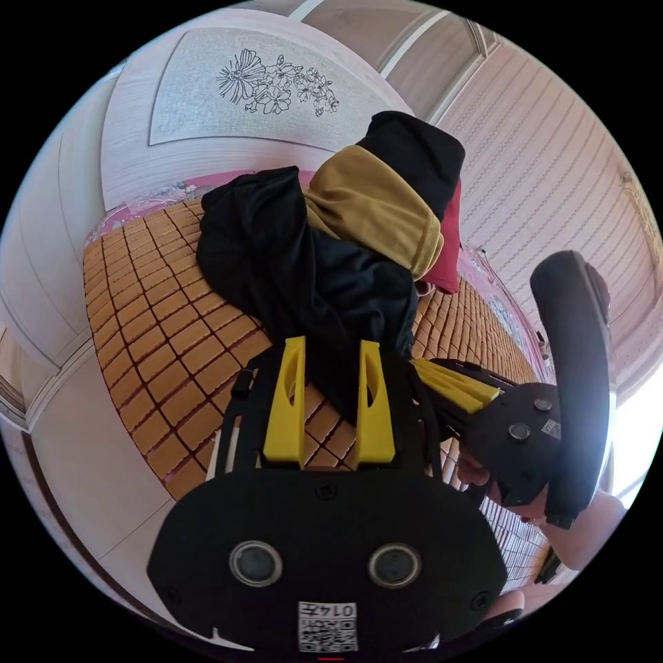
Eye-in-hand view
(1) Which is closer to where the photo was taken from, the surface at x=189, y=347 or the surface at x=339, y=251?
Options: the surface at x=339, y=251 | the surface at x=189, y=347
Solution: the surface at x=189, y=347
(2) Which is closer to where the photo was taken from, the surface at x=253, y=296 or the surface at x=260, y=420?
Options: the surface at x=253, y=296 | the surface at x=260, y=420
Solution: the surface at x=260, y=420
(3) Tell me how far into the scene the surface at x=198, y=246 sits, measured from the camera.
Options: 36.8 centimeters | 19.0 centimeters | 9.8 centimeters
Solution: 19.0 centimeters
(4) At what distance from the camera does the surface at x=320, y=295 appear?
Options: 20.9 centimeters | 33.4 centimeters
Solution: 20.9 centimeters
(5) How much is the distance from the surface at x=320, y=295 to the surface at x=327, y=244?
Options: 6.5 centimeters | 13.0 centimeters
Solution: 6.5 centimeters
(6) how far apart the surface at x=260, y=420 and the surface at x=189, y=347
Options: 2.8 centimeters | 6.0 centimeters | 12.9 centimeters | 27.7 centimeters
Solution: 12.9 centimeters
